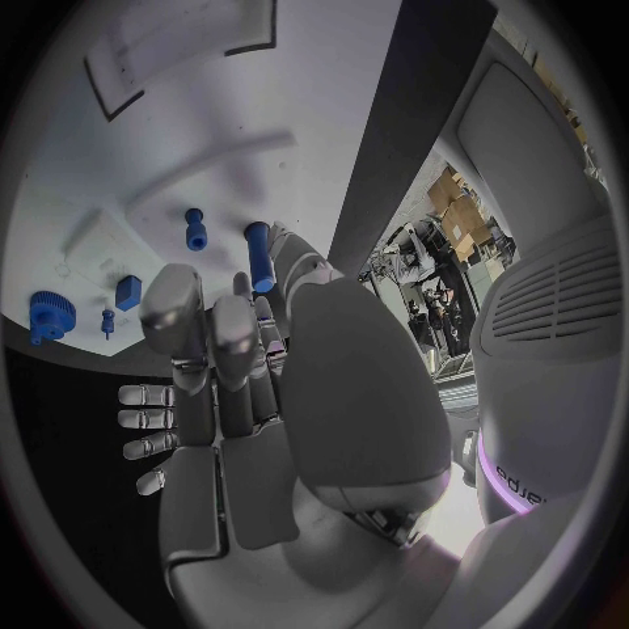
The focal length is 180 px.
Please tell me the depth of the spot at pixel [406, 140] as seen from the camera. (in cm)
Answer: 10.8cm
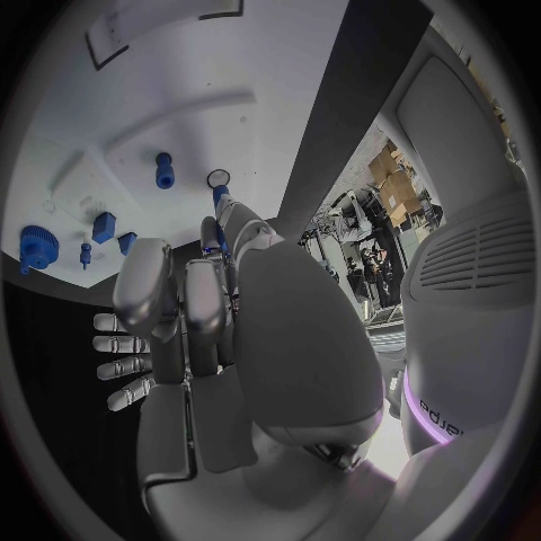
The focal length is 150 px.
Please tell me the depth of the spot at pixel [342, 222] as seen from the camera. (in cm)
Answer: 238.4cm
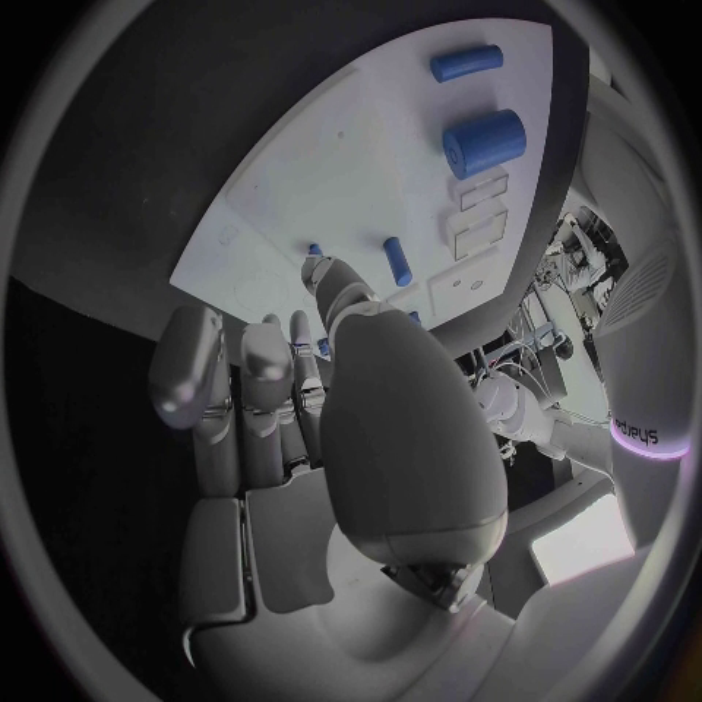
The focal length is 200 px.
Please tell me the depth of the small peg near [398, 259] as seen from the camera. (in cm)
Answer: 15.9cm
